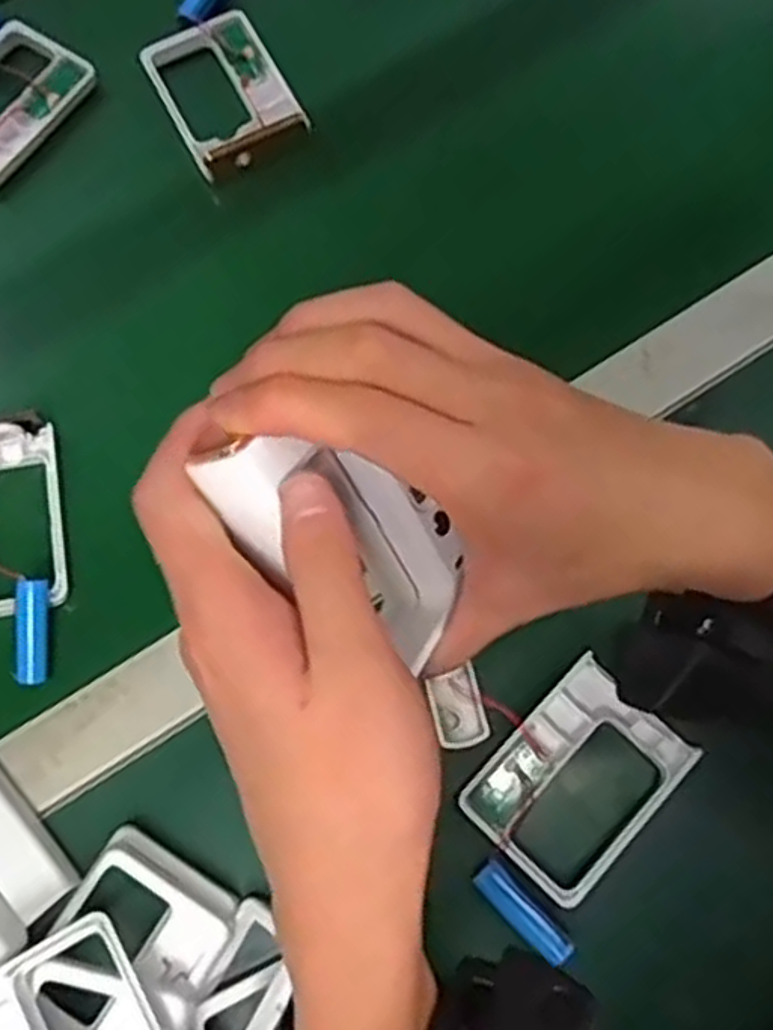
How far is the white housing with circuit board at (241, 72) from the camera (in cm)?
55.8
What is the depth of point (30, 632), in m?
0.45
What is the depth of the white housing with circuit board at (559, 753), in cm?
43.1
